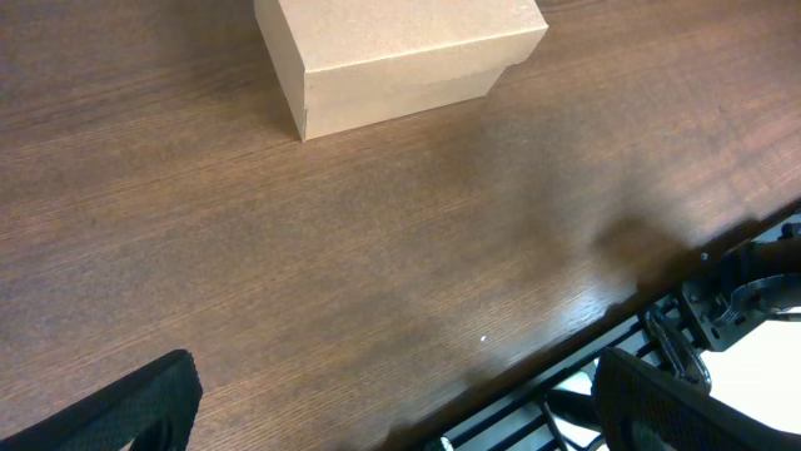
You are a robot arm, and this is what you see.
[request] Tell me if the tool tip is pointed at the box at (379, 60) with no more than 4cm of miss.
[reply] no
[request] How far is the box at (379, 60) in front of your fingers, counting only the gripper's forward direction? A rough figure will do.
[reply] 22cm
